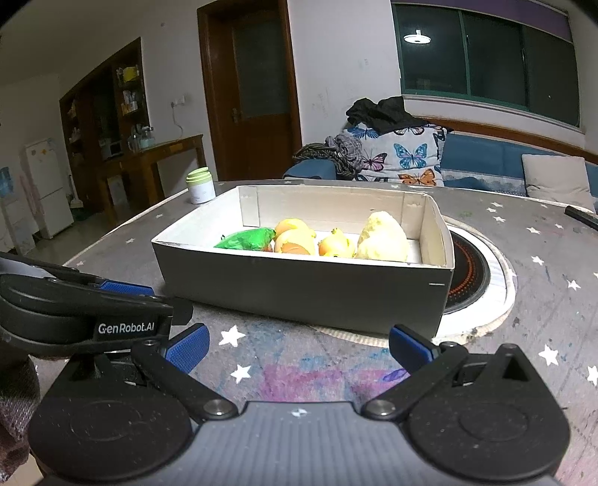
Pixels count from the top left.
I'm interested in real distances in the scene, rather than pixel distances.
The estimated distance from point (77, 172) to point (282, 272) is 4.7 m.
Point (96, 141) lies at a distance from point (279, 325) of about 4.1 m.
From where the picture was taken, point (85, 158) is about 2.9 m away.
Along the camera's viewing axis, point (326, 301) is 0.2 m out.
